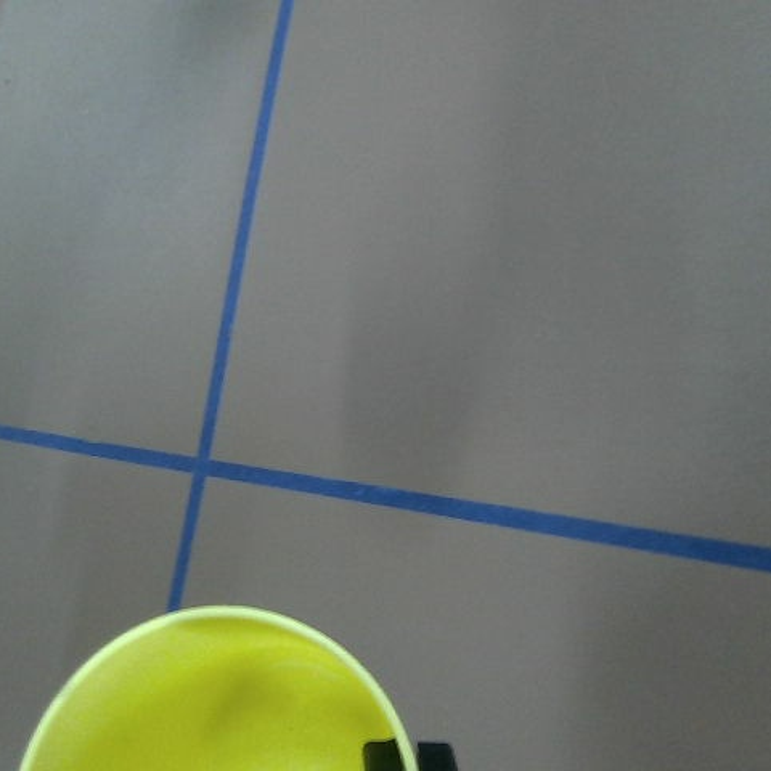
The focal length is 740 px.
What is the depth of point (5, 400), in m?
0.530
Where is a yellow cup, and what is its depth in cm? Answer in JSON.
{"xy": [211, 689], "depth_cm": 21.4}
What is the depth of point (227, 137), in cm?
49.8
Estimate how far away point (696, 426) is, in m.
0.336
